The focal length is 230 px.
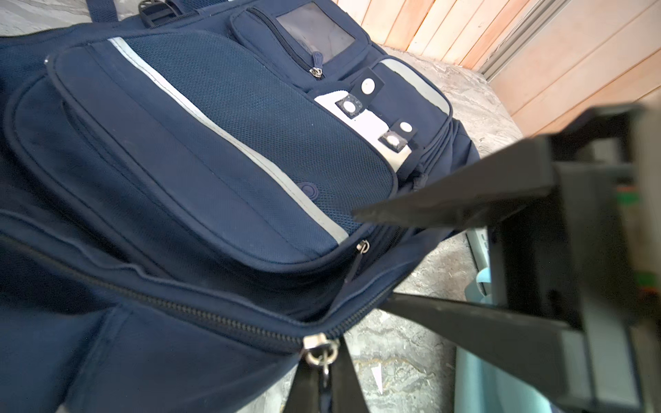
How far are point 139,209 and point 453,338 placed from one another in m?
0.156

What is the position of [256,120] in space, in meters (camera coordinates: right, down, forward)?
(-0.052, -0.066, 0.178)

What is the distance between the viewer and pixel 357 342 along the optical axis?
0.204 meters

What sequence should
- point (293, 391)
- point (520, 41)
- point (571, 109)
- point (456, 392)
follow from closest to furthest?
point (293, 391), point (456, 392), point (571, 109), point (520, 41)

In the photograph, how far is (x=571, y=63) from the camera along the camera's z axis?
0.512 m

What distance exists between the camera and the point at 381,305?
4.09 inches

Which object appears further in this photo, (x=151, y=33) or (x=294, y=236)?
(x=151, y=33)

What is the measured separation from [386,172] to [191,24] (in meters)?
0.212

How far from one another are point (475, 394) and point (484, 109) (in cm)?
53.5

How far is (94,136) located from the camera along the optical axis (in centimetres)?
12.5

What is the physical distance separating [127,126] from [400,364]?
264 mm

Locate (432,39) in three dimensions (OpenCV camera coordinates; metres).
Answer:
(0.249, -0.371, 0.532)

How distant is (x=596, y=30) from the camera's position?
477mm

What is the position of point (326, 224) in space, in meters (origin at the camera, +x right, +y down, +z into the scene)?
(0.001, 0.008, 0.150)

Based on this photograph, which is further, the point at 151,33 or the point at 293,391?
the point at 151,33

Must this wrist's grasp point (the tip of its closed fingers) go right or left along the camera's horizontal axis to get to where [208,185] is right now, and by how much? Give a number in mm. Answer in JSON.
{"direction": "left", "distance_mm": 65}

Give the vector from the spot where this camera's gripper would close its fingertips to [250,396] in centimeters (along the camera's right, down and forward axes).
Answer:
(-3.9, 4.3, 3.1)

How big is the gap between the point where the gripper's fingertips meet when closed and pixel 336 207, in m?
0.086

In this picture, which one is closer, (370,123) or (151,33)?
(151,33)

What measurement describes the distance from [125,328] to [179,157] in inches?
3.40

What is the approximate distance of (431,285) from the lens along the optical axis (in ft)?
0.850

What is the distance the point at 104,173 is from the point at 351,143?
16.3 centimetres

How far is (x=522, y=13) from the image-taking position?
0.541 metres

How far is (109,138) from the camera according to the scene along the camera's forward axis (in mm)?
124

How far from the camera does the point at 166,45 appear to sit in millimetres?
173

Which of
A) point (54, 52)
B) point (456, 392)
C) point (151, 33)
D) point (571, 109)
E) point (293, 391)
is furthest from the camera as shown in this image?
point (571, 109)

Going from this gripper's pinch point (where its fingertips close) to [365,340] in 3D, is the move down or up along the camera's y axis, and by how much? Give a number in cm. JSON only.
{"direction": "down", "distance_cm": 5.7}
